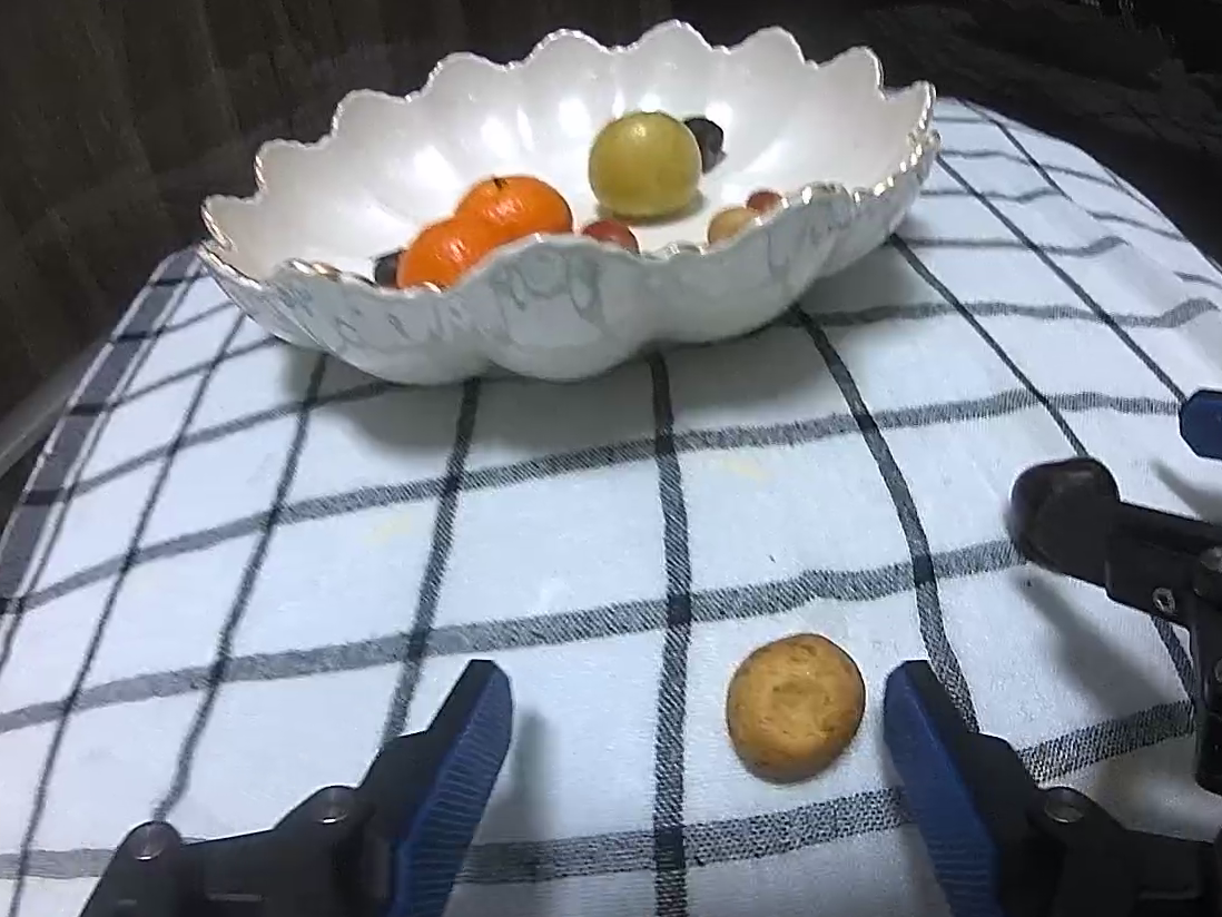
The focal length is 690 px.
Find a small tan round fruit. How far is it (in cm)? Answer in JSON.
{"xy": [795, 706], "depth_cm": 11.5}
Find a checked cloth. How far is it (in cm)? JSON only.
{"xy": [592, 516], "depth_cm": 17.6}
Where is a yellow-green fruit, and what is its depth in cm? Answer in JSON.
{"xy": [647, 164], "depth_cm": 24.9}
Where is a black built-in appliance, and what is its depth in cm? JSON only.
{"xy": [1038, 28], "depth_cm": 37.5}
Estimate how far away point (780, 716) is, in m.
0.115
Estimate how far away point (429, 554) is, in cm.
17.0
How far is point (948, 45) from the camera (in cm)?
43.7
